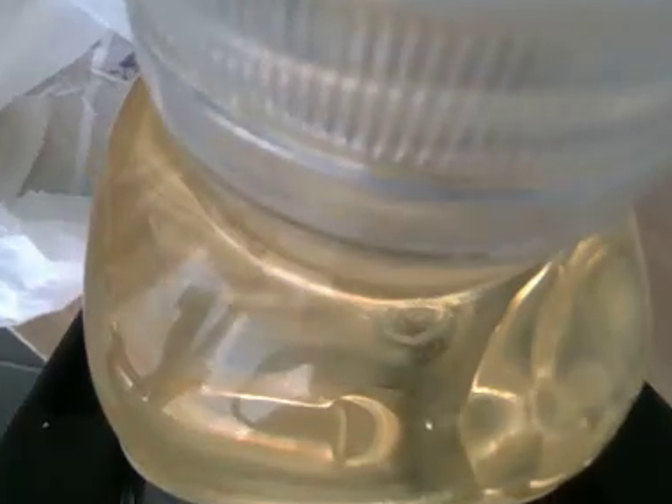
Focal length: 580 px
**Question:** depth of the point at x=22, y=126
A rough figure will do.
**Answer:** ~38 centimeters

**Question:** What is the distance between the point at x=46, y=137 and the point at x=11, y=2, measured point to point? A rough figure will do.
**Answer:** ~10 centimeters

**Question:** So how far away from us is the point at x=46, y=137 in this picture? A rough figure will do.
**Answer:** ~38 centimeters

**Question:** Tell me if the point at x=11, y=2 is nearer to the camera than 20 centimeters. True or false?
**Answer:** false

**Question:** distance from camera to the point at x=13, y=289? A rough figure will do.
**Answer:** ~28 centimeters

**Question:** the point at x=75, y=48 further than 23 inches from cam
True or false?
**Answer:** false

